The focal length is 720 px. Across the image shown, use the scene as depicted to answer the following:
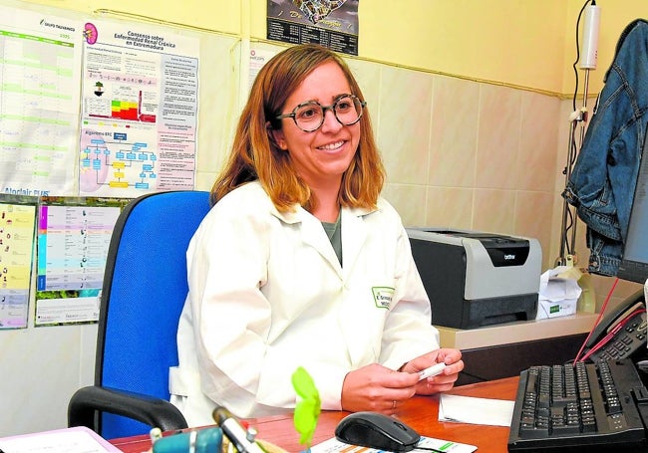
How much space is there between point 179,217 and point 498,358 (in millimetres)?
1216

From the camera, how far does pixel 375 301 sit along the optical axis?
4.96 feet

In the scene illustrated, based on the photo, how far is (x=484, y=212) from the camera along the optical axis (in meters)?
3.00

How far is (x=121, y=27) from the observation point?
1946 mm

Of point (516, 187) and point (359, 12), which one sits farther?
point (516, 187)

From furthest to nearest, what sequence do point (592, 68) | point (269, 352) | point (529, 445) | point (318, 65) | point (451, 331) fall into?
point (592, 68) > point (451, 331) > point (318, 65) > point (269, 352) > point (529, 445)

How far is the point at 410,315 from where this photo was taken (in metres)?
1.61

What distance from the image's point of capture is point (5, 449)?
32.6 inches

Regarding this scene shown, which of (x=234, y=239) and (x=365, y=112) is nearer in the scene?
(x=234, y=239)

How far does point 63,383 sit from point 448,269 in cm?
115

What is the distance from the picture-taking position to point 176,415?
43.6 inches

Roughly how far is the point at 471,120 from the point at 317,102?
1.50 m

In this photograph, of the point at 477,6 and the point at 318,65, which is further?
the point at 477,6

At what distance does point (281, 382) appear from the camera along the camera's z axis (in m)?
1.28

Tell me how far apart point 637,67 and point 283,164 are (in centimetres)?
148

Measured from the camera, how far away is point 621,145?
243 centimetres

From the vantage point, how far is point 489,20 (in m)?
2.94

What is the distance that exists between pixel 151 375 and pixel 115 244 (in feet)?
0.83

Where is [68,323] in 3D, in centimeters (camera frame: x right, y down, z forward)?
(-68, 26, 192)

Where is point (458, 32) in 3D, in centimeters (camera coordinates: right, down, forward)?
(53, -77, 284)

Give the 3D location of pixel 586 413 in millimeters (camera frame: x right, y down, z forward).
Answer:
(373, 266, 1021)

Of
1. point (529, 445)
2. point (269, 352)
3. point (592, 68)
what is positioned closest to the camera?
point (529, 445)

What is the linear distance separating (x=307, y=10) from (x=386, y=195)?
2.35ft
